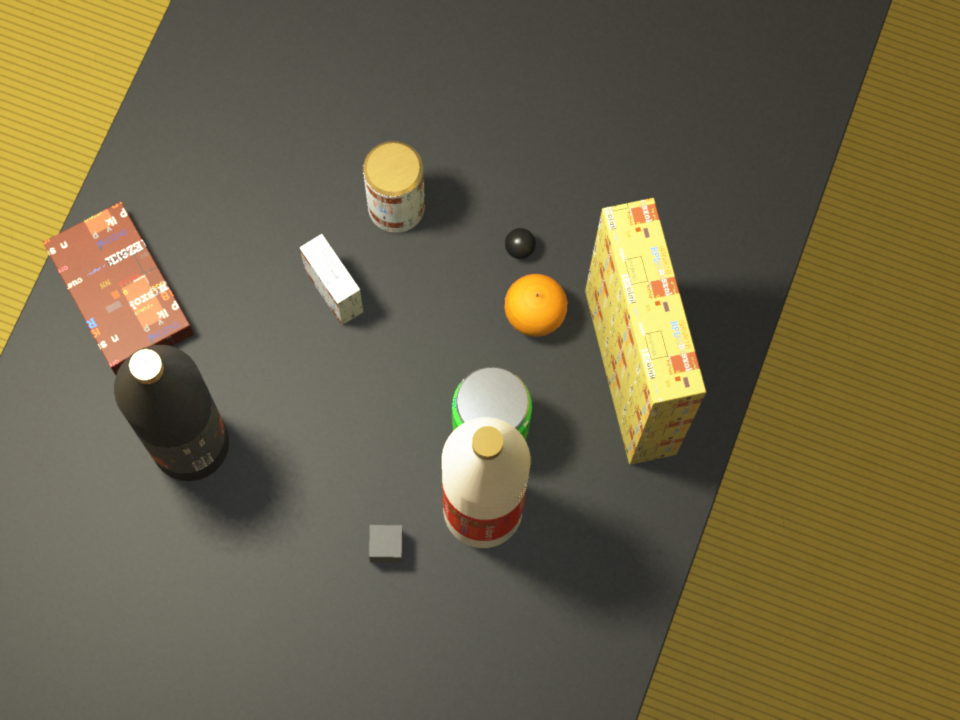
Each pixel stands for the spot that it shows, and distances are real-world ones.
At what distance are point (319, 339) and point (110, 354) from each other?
23.5 centimetres

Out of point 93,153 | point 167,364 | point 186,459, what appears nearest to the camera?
point 167,364

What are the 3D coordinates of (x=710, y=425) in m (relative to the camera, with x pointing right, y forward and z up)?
(0.260, 2.085, -0.074)

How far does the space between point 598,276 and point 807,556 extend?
1067 millimetres

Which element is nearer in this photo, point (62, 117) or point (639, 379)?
point (639, 379)

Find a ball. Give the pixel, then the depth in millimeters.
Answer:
(520, 243), 2107 millimeters

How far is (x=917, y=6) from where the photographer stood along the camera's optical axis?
10.464 feet

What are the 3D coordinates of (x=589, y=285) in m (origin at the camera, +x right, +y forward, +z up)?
(0.124, 2.084, 0.084)

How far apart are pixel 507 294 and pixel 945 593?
116.2 cm

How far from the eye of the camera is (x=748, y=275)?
2137mm

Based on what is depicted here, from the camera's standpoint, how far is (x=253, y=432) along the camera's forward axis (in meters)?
2.08

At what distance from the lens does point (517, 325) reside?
6.799 ft

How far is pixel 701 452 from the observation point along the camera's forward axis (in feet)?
6.81

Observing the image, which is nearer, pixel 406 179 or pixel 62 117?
pixel 406 179

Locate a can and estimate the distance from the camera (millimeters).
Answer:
(394,186), 2032 millimeters

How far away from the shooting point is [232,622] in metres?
2.01

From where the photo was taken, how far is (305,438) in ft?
6.81

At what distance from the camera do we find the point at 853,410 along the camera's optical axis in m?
2.98

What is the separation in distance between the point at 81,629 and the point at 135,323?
34.4 cm
